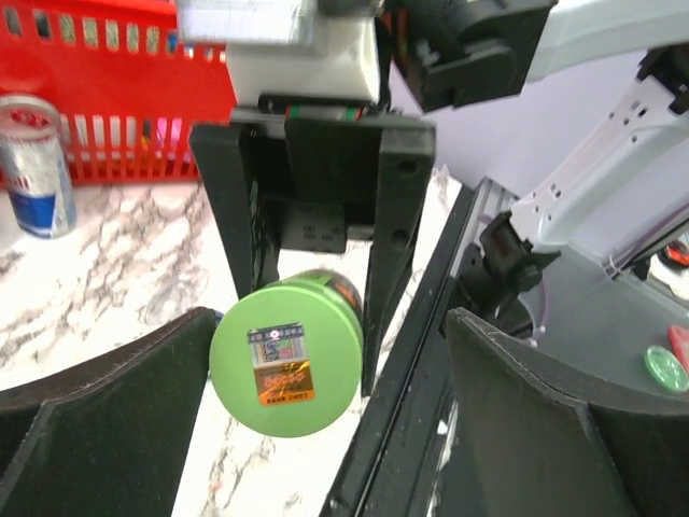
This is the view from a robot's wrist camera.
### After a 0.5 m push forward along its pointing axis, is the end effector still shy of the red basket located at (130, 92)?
No

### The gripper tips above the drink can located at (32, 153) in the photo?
No.

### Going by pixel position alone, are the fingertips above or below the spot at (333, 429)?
The fingertips appear above the spot at (333, 429) in the photo.

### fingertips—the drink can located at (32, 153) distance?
That's about 0.345 m.

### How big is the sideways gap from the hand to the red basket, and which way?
Looks like 0.198 m left.

